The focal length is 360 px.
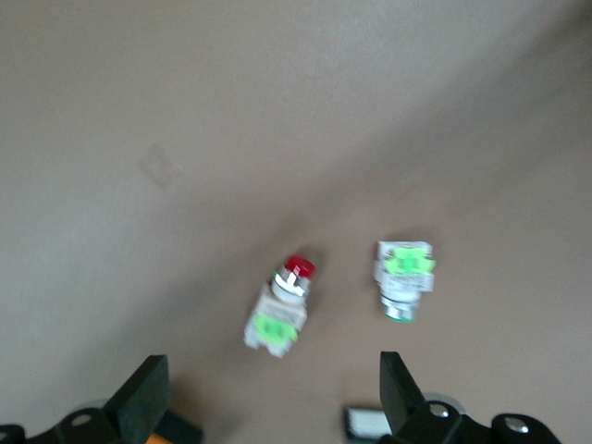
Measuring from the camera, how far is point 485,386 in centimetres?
33.5

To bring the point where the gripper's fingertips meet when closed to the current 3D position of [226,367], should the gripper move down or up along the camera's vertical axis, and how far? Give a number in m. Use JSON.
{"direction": "down", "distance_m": 0.065}

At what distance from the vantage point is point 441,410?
104 mm

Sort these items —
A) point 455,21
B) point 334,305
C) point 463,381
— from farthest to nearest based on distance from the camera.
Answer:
point 463,381 → point 334,305 → point 455,21

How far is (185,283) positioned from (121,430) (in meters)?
0.193

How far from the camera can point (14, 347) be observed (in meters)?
0.309

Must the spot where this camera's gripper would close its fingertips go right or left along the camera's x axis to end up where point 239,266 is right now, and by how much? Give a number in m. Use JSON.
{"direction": "left", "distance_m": 0.039}

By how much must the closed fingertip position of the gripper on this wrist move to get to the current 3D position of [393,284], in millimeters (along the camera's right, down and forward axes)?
(83, -17, 111)

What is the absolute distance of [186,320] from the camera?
308mm

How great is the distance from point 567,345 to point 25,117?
49.0cm

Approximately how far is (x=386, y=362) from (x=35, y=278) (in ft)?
0.969

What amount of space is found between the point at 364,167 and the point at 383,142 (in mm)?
23

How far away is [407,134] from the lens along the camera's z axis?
0.893 ft

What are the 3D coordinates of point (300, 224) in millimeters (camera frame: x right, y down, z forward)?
(1, -1, 288)

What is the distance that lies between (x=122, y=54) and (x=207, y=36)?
0.062 metres

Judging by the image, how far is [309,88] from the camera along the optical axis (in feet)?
0.858

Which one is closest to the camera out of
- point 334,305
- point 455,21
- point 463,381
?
point 455,21

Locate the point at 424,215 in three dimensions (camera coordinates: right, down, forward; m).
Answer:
(0.101, -0.009, 0.289)

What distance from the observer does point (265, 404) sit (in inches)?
13.12

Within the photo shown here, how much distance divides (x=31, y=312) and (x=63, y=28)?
0.226m

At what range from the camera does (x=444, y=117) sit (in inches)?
10.62

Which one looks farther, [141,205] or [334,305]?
[334,305]

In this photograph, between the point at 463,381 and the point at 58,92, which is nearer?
the point at 58,92

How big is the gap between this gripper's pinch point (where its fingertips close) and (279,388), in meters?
0.187

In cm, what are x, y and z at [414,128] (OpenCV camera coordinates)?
(8.8, -7.4, 27.1)

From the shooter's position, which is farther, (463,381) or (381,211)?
(463,381)

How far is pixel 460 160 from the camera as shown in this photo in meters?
0.278
